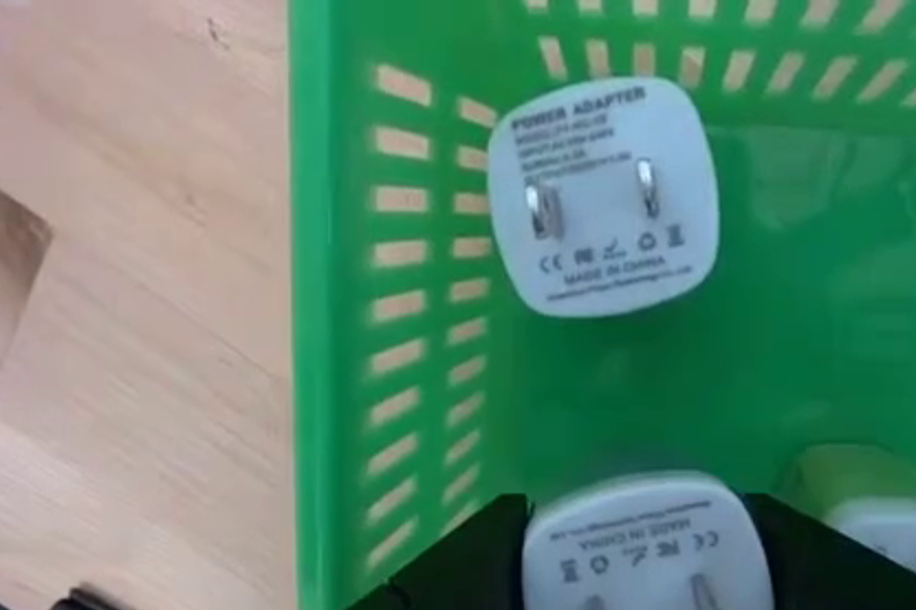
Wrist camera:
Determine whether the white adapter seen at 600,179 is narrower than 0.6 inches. no
